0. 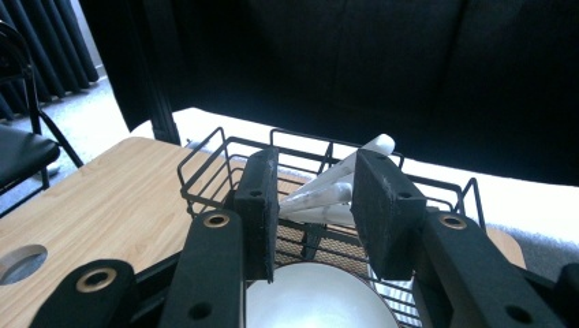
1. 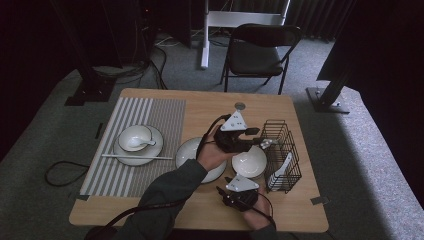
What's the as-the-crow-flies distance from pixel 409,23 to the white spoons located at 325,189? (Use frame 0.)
Approximately 101.9 cm.
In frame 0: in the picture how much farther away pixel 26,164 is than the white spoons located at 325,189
Approximately 61.9 cm.
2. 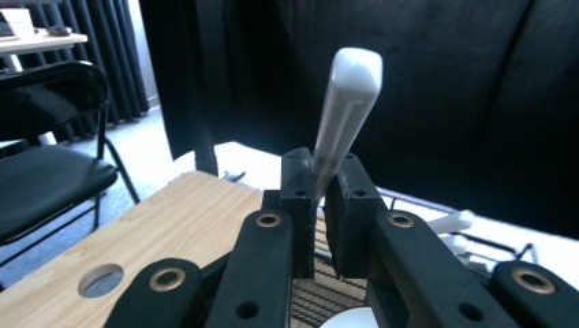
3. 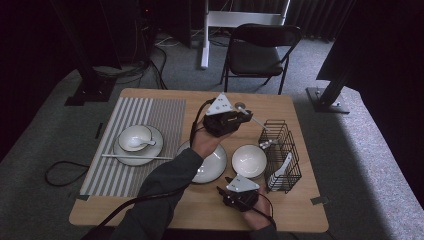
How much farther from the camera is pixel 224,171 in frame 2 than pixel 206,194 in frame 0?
124.9 cm.
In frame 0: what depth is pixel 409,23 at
Approximately 96.8 cm.
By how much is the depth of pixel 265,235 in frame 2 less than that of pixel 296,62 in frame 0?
110.6 cm.
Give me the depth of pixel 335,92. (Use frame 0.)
Approximately 118.0 cm.
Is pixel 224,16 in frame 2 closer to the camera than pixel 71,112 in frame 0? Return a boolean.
True
